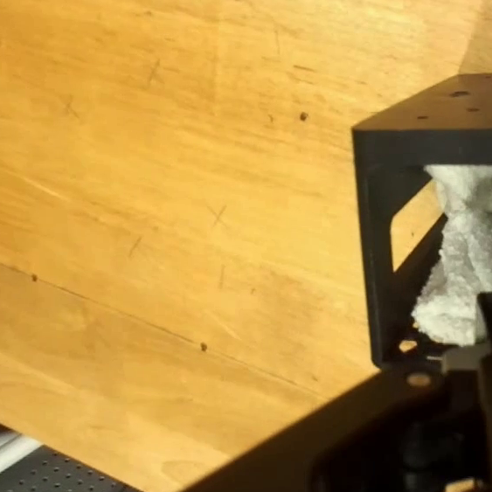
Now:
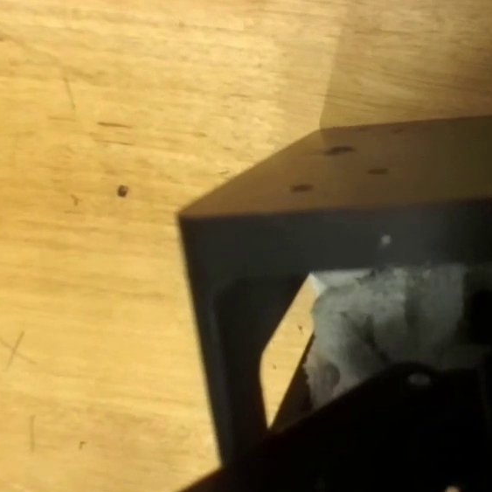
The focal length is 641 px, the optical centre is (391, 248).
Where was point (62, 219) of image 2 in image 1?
[261, 131]
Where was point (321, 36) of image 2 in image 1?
[459, 19]
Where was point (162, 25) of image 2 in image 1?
[346, 0]
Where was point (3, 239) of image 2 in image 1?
[221, 139]
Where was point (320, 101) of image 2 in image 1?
[451, 68]
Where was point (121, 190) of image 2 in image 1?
[303, 116]
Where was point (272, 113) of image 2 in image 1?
[414, 72]
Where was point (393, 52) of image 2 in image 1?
out of view
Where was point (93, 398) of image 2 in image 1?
[265, 260]
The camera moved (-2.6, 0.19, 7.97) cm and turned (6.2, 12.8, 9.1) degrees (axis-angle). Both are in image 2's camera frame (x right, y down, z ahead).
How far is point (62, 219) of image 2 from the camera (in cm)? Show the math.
Match in image 1: (261, 131)
Lens distortion: small
Corrected for the turn = (261, 131) rotated by (-6.2, -12.8, -9.1) degrees = (92, 231)
Disparity in x = 92 − 62 = 30 px
Pixels from centre = 92 − 391 = -299 px
Depth = (focal length × move right − pixels from centre × move ahead) ÷ disparity = (641 × (-2.6) − (-299) × 7.97) ÷ 30 = (-1666.6 − (-2383.03)) ÷ 30 = 716.43 ÷ 30 = 23.9 cm
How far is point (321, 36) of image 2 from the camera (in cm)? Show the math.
Match in image 1: (459, 19)
Lens distortion: small
Corrected for the turn = (459, 19) rotated by (-6.2, -12.8, -9.1) degrees = (285, 97)
Disparity in y = 97 − 36 = 61 px
Pixels from centre = 97 − 248 = -151 px
Depth = (focal length × move down − pixels from centre × move ahead) ÷ disparity = (641 × 0.19 − (-151) × 7.97) ÷ 61 = (121.79 − (-1203.47)) ÷ 61 = 1325.26 ÷ 61 = 21.7 cm
